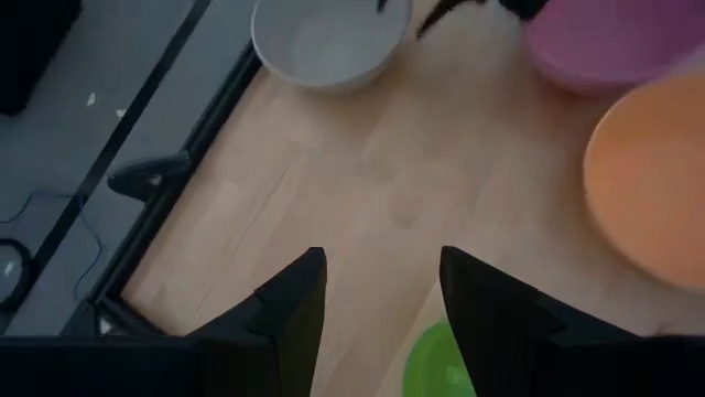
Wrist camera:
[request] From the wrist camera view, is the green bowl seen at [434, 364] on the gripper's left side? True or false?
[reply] False.
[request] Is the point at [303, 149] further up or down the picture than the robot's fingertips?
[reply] Up.
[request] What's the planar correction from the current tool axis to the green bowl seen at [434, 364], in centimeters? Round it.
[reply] 6 cm to the right; 20 cm down.
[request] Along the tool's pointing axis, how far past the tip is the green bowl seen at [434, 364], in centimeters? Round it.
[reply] 16 cm.
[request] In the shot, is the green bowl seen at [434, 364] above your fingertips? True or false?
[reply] False.
